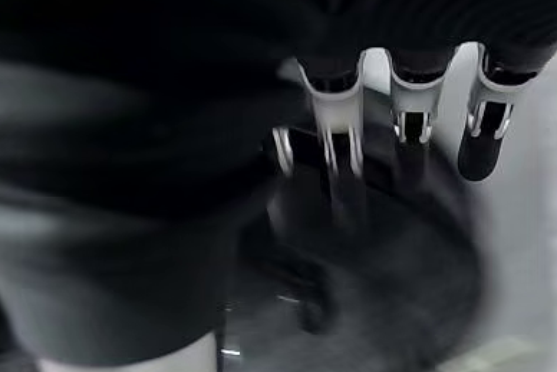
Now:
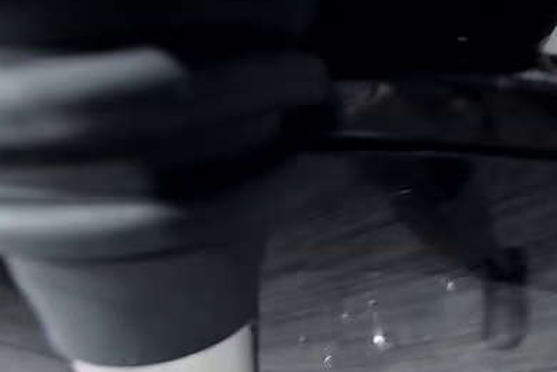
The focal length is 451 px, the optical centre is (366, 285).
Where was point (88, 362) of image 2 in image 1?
on the gripper
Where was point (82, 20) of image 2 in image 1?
on the gripper
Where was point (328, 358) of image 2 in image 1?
out of view
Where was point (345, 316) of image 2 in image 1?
out of view
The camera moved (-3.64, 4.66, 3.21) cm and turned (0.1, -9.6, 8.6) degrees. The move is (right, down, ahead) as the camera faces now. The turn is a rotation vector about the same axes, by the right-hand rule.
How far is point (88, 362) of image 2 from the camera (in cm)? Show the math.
Match in image 1: it moves with the camera, so can't triangulate
Depth by eye: about 7.1 cm
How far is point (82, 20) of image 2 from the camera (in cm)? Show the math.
Match in image 1: it moves with the camera, so can't triangulate
Depth by eye: about 4.4 cm
